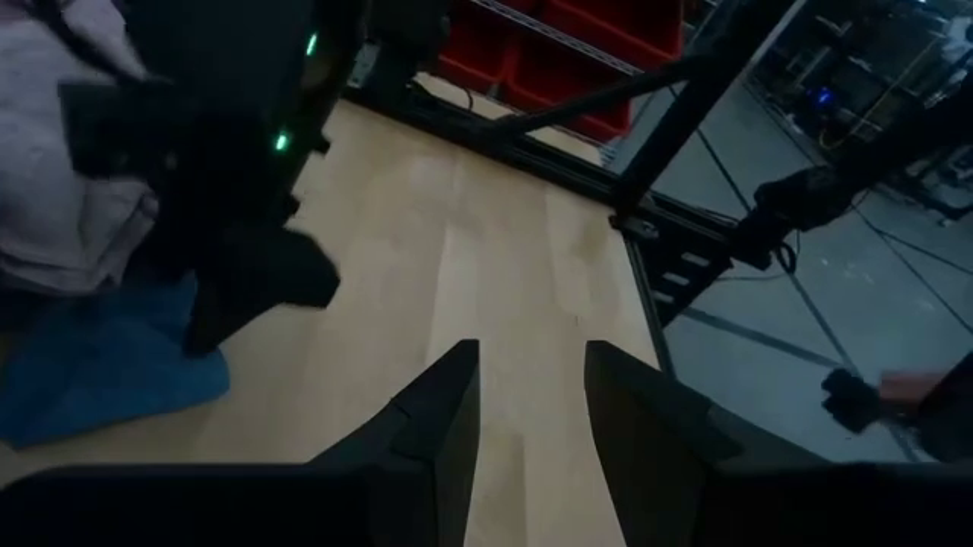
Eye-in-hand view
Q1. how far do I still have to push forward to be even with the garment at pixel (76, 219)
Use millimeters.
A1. 160

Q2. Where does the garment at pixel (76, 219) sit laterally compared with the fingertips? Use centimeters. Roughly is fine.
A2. 23 left

